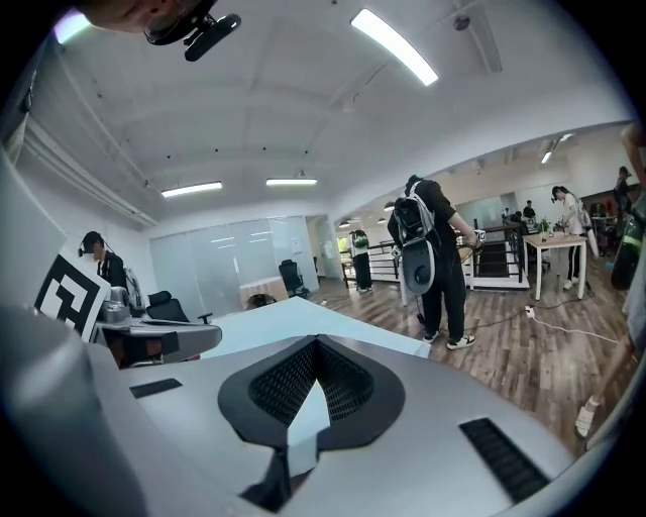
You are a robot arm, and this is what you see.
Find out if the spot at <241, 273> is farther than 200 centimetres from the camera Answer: Yes
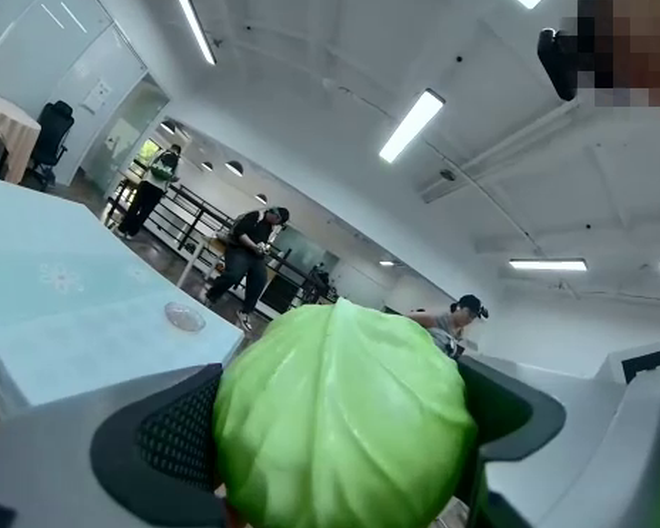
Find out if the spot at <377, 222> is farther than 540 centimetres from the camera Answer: No
